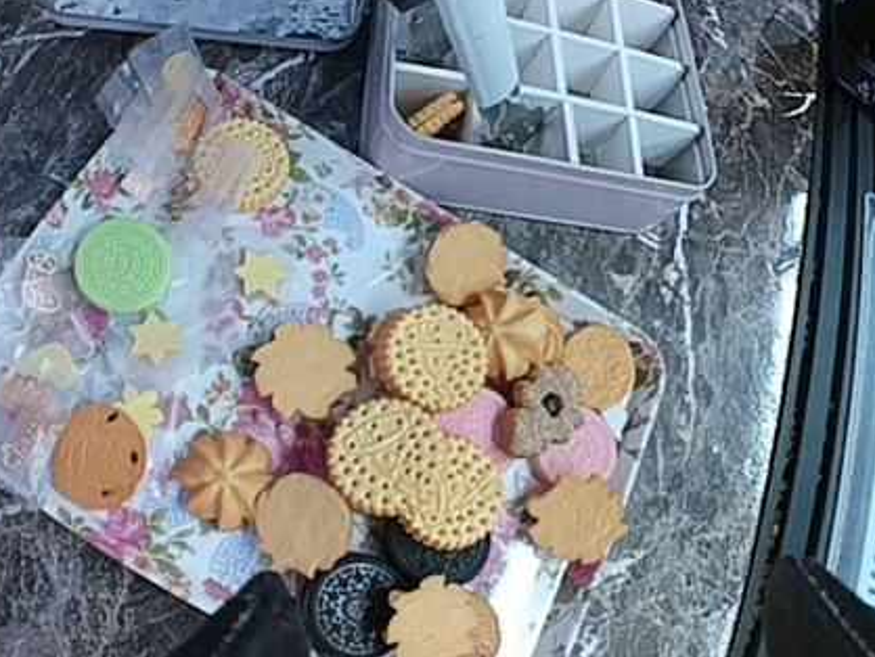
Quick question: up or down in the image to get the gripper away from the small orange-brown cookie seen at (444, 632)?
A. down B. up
B.
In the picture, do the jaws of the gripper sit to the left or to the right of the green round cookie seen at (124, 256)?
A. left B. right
B.
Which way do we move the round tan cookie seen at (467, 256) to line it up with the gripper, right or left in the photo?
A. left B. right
B.
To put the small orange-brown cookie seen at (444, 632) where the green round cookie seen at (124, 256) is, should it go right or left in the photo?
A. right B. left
B.
